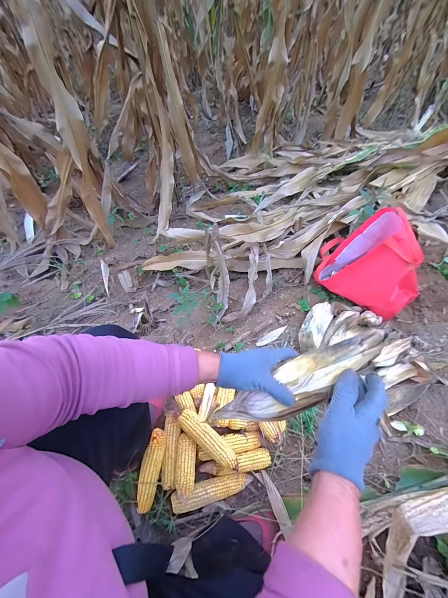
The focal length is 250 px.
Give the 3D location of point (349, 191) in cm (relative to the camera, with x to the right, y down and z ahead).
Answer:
(63.4, -54.3, 124.9)

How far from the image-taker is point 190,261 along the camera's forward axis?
1091 millimetres

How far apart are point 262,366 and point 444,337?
3.185 feet

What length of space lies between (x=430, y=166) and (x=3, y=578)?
1.89 metres

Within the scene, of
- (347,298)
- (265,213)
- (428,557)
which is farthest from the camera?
(265,213)

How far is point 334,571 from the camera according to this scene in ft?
0.71

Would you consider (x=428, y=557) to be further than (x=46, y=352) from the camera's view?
Yes

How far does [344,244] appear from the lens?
901 millimetres

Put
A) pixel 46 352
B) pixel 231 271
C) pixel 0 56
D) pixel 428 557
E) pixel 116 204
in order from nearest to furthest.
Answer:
pixel 46 352 < pixel 428 557 < pixel 231 271 < pixel 116 204 < pixel 0 56

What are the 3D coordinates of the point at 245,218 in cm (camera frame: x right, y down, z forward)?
(11.9, -45.0, 137.9)

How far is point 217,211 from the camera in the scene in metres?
1.53

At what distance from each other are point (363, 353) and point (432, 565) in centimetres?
54.7

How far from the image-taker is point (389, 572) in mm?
451

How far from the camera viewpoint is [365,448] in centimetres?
27.4

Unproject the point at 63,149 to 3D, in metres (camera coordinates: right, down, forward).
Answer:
(-1.221, -1.131, 1.873)

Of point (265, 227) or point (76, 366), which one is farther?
point (265, 227)

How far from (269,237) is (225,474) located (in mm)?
880

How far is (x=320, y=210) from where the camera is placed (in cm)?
126.6

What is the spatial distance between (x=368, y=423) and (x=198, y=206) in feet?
4.63

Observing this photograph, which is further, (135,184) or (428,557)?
(135,184)

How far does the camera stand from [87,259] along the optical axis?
1310mm

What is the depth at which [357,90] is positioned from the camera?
191.1 cm

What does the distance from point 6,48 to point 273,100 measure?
5.897 feet
